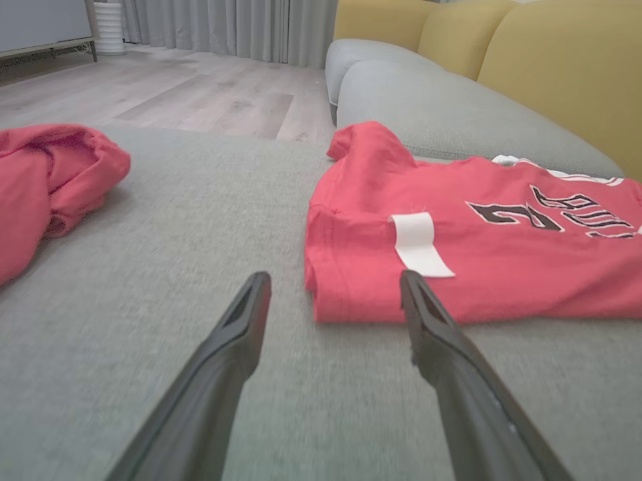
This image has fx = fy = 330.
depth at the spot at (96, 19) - 242.2 cm
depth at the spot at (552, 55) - 97.9 cm
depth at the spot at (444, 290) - 17.6 cm
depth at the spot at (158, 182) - 27.0 cm
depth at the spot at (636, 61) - 68.6 cm
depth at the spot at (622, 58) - 72.5 cm
